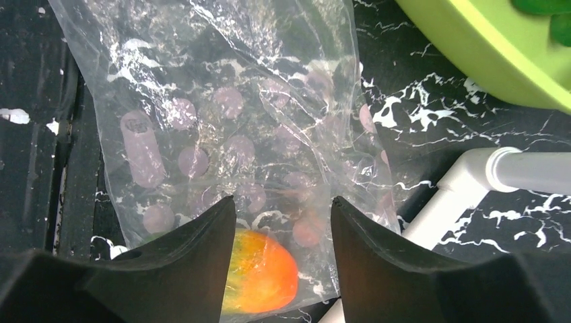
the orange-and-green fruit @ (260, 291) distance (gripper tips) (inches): 3
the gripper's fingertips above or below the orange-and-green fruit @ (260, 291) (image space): above
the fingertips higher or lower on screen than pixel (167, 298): higher
